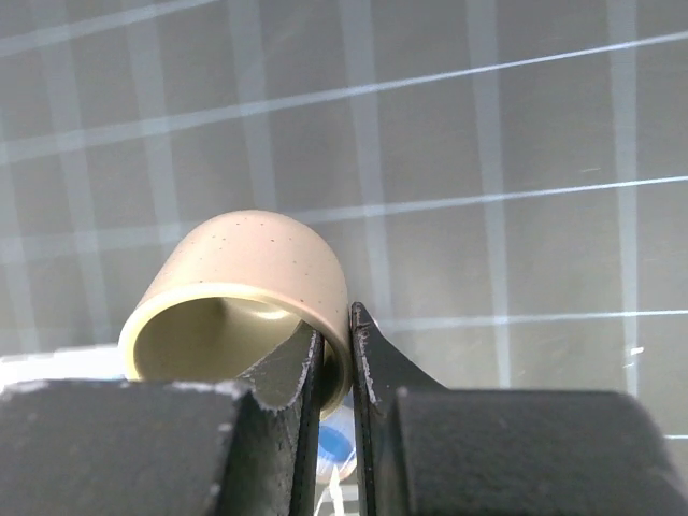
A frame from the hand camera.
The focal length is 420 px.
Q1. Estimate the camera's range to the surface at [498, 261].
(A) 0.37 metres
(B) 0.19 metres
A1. A

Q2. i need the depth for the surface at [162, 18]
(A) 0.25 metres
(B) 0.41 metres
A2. B

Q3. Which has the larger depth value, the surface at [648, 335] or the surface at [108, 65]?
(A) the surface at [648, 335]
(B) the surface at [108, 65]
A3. B

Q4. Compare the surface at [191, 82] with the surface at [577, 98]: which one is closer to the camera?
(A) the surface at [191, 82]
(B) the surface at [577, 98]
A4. B

